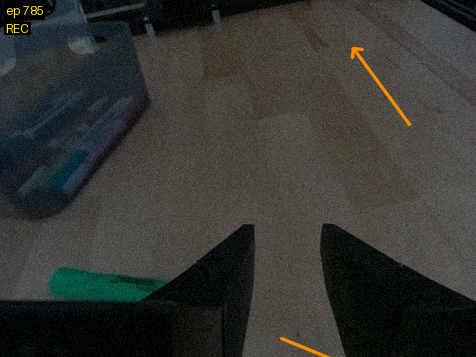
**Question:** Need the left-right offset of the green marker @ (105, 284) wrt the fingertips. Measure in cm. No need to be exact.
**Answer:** 10 centimeters to the left.

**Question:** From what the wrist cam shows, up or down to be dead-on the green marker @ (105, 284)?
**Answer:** Down.

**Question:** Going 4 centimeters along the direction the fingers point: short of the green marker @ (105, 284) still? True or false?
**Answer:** True.

